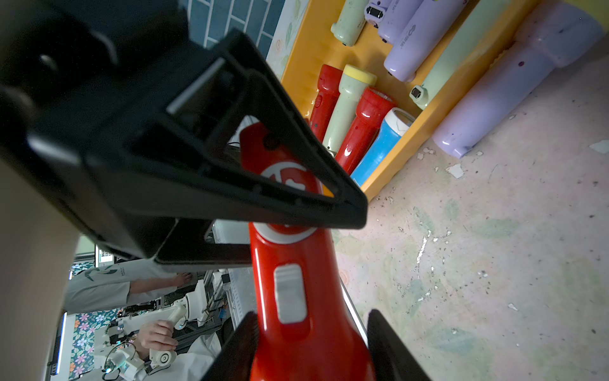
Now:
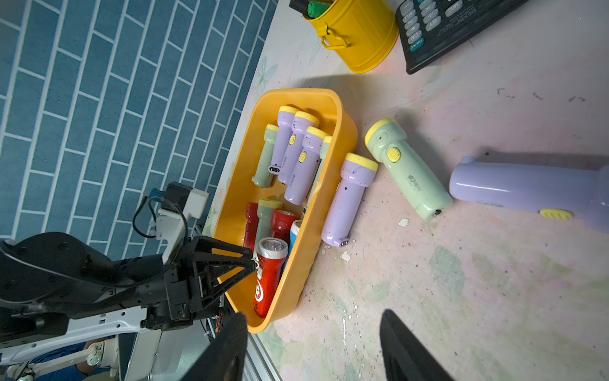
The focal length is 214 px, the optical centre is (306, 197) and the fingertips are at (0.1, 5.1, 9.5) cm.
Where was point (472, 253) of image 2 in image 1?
out of view
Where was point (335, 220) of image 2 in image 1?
[472, 117]
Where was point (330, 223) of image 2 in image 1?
[458, 120]
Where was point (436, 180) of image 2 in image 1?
out of view
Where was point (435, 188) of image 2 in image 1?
out of view
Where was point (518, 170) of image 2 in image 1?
out of view
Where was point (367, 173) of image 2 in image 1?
[587, 37]
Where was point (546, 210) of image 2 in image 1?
out of view
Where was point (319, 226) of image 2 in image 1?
[437, 122]
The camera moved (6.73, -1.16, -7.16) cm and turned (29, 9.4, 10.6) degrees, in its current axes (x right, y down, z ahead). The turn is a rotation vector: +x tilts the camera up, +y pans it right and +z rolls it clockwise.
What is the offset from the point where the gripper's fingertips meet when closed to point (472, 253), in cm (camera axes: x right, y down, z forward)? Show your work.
In image 1: out of view, so can't triangulate
Depth by eye ≈ 21.6 cm
Right of the camera ≈ 16.6 cm
Down from the camera ≈ 5.2 cm
Offset = (right, down, depth) − fingertips = (16.6, 5.2, 21.6) − (0.1, 5.1, 9.5) = (16.5, 0.1, 12.1) cm
Is that point where the fingertips would close? no
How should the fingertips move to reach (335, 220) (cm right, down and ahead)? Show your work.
In image 1: (472, 117)
Lens distortion: small
Corrected for the turn = (472, 117) rotated by (-29, -9.4, -10.6) degrees = (407, 209)
Parallax in x = 407 − 335 = 72 px
Pixels from centre = 407 − 306 = 101 px
Depth = (focal length × move right − pixels from centre × move ahead) / parallax = (214 × 6.73 − 101 × (-7.16)) / 72 = (1440.22 − (-723.16)) / 72 = 2163.38 / 72 = 30.0 cm
Right of the camera ≈ 3.9 cm
Down from the camera ≈ 3.0 cm
Offset = (right, down, depth) − fingertips = (3.9, 3.0, 30.0) − (0.1, 5.1, 9.5) = (3.8, -2.1, 20.5) cm
Is that point where the fingertips would close? no
